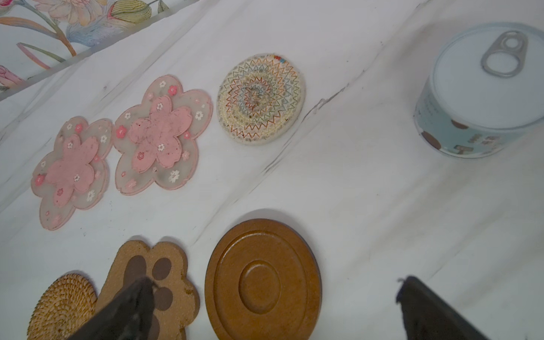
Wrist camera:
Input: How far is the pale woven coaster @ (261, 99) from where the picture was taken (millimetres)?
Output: 275
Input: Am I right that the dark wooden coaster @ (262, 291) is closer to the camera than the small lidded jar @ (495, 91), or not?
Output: nope
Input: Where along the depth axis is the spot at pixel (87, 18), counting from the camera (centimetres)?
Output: 40.4
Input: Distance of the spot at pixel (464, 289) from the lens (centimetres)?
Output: 19.0
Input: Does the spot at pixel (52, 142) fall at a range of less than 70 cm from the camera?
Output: yep
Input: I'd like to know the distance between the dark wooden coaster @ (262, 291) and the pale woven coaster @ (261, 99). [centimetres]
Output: 18.0
